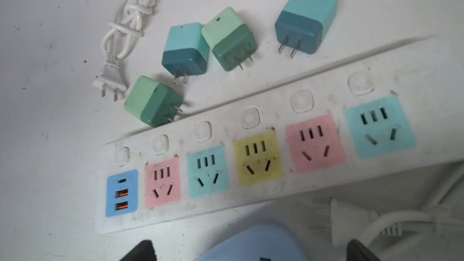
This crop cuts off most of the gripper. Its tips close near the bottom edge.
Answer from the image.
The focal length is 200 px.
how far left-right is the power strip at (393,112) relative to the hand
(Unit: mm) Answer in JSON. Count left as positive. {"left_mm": -97}
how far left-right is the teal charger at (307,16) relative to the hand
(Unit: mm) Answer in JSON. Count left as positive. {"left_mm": -52}
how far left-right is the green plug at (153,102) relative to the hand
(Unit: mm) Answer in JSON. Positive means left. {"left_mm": 93}
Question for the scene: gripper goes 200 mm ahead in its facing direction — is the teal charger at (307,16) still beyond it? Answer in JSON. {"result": false}
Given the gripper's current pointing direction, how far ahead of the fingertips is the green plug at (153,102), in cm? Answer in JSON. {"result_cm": 12.8}
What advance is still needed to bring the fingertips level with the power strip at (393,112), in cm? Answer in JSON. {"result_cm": 6.2}
